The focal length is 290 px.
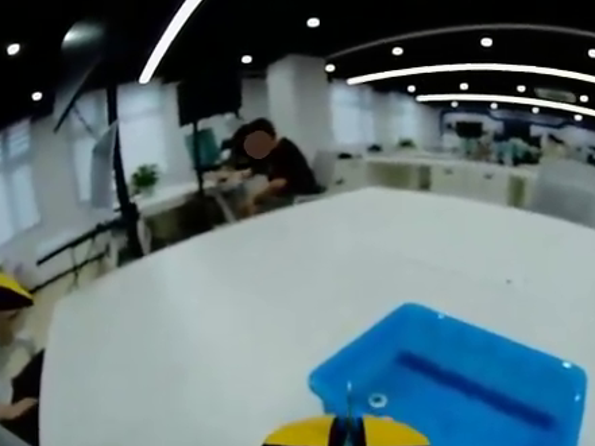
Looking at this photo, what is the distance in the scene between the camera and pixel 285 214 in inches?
32.98

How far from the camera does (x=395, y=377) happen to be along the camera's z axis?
0.672 ft

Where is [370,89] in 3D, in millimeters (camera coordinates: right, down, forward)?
(1262, -2614, 4940)

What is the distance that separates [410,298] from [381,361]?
14.4 cm

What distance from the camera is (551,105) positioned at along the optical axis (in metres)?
2.89

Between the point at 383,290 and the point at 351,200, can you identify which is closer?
the point at 383,290

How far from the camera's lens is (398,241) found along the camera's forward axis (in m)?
0.53

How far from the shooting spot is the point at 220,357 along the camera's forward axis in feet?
0.89

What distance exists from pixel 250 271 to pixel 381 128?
17.198 feet

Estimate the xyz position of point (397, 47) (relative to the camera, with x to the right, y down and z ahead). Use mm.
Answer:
(1244, -2563, 3326)

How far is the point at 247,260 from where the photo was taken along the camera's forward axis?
1.724 feet

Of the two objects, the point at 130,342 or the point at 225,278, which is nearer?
the point at 130,342

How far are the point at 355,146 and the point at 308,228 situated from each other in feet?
14.89

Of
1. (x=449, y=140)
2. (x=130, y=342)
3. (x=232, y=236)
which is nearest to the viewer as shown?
(x=130, y=342)

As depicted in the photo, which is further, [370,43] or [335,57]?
[335,57]

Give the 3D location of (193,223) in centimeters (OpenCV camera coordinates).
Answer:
(-88.2, -2.6, 232.0)

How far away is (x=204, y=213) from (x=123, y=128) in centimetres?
252.8

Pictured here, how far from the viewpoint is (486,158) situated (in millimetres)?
3850

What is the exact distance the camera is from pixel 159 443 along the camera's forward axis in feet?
0.54

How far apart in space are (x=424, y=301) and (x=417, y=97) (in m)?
5.46

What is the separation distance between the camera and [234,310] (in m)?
0.36

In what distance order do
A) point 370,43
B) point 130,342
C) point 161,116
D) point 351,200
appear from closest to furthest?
point 130,342, point 351,200, point 370,43, point 161,116

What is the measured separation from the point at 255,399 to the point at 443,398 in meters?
0.16
